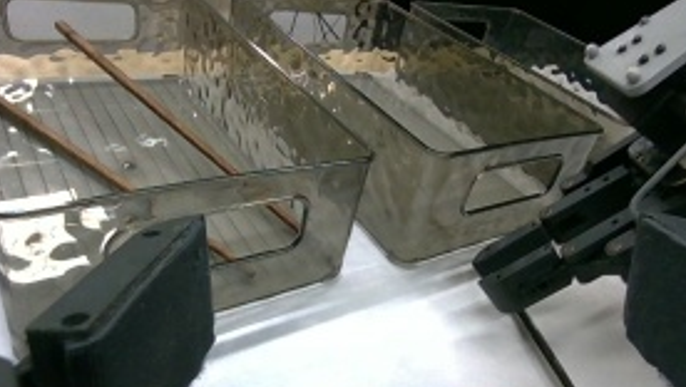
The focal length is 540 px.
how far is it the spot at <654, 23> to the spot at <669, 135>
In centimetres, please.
Roughly 4.9 cm.
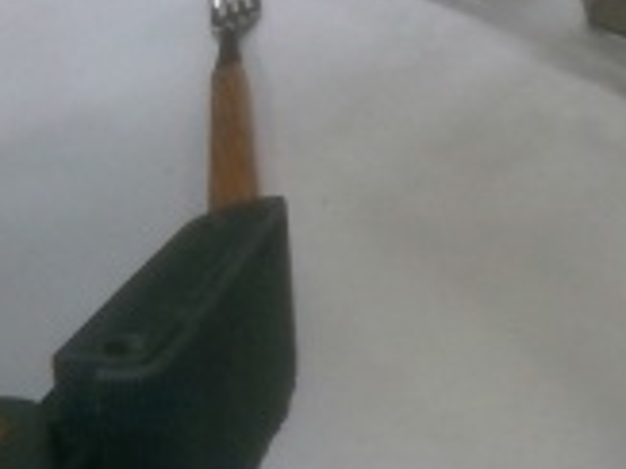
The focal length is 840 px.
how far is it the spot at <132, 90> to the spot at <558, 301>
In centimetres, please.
Roughly 22.6 cm.
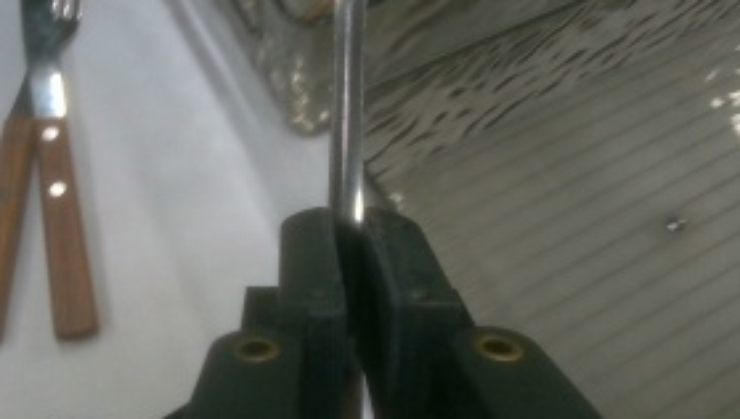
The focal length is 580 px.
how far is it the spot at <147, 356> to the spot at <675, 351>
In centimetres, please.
Roughly 20.7 cm.
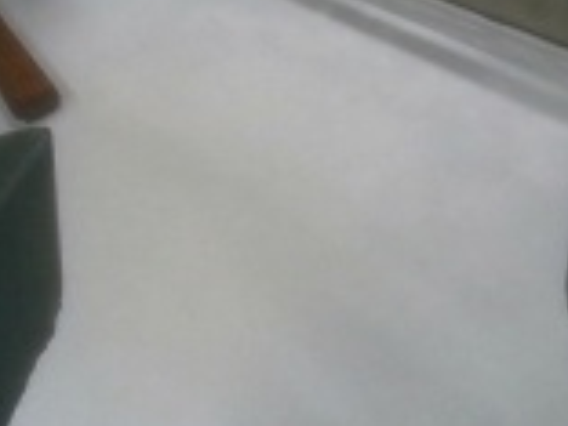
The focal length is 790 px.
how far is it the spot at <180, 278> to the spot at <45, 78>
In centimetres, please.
Roughly 9.0 cm.
